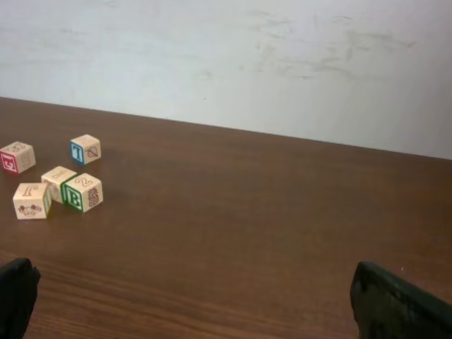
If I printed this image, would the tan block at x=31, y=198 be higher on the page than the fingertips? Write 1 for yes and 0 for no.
1
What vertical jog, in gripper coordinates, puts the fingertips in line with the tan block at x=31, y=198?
11.8cm down
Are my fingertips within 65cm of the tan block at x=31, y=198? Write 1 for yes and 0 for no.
1
